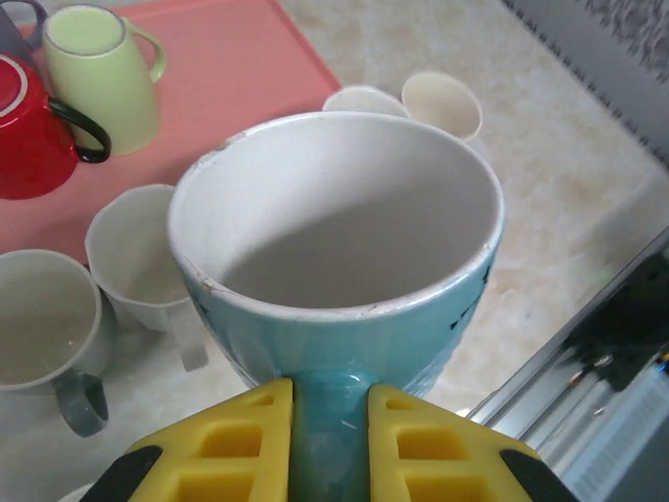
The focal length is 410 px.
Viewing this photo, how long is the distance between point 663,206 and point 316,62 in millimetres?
498

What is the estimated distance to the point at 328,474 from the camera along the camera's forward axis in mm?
71

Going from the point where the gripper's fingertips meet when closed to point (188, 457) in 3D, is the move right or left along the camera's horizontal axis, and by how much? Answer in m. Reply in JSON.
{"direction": "left", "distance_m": 0.022}

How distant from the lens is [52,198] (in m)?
0.359

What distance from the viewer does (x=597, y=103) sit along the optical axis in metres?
0.605

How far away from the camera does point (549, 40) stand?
0.690m

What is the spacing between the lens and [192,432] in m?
0.068

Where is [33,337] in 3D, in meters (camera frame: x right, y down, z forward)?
(-0.215, 0.061, 0.298)

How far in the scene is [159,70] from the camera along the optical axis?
41.3cm

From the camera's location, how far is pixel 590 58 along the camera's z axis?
2.154 feet

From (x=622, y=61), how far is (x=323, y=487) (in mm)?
791

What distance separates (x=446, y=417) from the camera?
74 millimetres

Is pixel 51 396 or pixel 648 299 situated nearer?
pixel 51 396

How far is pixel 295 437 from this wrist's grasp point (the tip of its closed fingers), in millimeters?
22

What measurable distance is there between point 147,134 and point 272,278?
314mm

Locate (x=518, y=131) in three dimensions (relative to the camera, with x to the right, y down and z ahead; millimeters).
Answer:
(253, -163, 539)

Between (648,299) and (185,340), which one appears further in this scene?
(648,299)

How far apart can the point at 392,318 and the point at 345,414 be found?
2.0 cm

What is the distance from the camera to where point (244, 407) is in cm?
7.7

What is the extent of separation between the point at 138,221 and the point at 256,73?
0.271 meters

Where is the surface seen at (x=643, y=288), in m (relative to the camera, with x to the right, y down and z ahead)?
(0.336, 0.036, 0.432)

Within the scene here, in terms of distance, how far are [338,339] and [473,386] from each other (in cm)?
35.1

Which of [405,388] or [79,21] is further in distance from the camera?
[79,21]

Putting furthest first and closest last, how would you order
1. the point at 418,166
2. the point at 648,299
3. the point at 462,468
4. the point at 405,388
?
the point at 648,299
the point at 418,166
the point at 405,388
the point at 462,468

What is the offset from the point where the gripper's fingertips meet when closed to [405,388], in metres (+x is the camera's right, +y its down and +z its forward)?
(0.018, -0.002, 0.006)

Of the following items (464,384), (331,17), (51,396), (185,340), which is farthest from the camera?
(331,17)

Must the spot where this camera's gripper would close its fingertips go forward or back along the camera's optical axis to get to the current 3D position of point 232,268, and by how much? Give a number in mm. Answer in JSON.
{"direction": "forward", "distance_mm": 39}
